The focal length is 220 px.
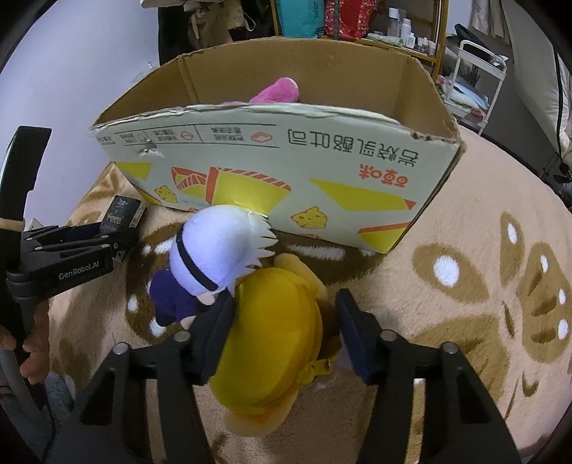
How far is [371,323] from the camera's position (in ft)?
0.270

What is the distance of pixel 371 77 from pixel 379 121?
0.143m

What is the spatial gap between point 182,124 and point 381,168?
9.8 cm

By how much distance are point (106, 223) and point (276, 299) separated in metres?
0.197

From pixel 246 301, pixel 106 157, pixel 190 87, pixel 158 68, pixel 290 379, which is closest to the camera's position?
pixel 290 379

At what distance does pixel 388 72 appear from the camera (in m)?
0.141

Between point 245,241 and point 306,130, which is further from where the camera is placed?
point 245,241

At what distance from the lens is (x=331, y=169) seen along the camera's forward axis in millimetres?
98

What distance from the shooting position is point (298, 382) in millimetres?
82

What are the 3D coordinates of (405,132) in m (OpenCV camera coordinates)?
(0.045, -0.039, 0.067)

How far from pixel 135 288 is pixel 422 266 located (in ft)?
0.817

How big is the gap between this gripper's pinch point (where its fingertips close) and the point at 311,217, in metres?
0.053

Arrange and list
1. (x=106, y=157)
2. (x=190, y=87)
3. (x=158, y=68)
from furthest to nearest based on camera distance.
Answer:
(x=106, y=157) > (x=190, y=87) > (x=158, y=68)

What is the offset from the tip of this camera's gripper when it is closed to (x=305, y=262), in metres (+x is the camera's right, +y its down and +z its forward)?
(0.014, -0.017, 0.036)

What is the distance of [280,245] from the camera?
0.174m

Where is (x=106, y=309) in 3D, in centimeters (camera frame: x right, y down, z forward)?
(-17.8, 7.2, 15.8)

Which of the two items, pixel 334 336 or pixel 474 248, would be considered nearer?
pixel 334 336

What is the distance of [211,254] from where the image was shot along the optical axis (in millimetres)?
113

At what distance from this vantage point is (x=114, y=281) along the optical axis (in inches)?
6.75

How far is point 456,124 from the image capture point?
2.66 inches

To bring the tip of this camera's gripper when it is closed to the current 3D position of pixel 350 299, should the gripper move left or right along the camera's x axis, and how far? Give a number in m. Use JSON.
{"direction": "right", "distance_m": 0.030}

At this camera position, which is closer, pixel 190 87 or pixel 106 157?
pixel 190 87

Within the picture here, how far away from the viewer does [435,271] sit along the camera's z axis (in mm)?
148

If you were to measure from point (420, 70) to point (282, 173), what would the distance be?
135mm

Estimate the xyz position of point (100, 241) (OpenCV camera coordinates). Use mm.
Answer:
(-145, 3, 129)

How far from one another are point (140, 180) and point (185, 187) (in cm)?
5.6

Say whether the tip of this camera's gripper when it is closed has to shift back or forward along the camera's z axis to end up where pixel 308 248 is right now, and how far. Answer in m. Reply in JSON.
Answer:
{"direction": "forward", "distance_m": 0.041}
